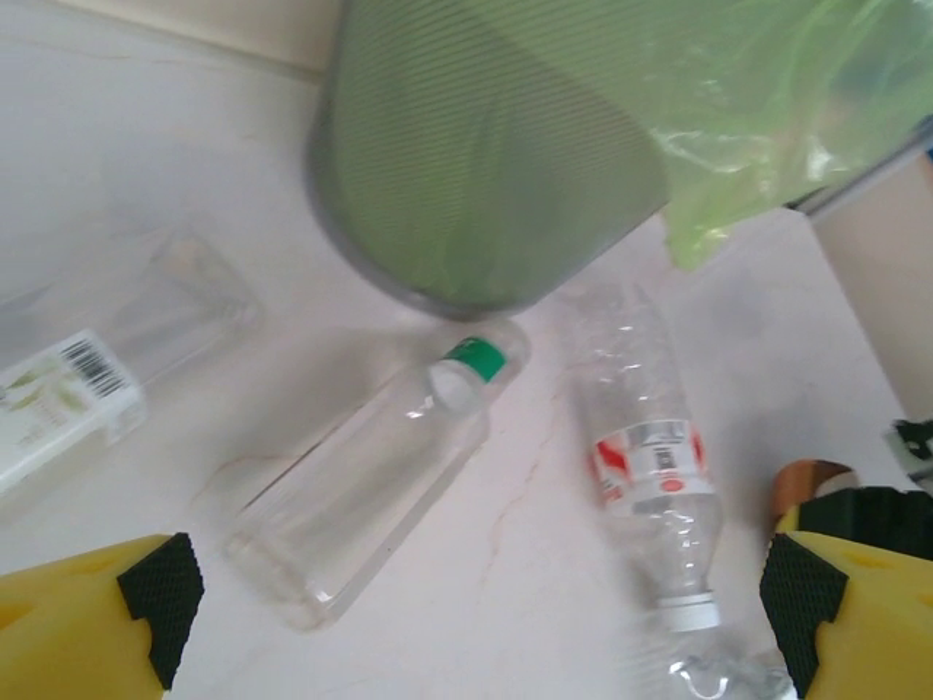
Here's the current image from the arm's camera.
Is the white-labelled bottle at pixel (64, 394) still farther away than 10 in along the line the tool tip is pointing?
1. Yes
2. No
2
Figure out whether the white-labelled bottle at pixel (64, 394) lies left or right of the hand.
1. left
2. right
1
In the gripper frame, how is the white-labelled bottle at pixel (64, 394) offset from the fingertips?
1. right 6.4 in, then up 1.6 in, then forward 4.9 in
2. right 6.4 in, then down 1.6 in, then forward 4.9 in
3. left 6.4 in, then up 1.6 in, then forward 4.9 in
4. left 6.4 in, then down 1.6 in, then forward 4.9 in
4
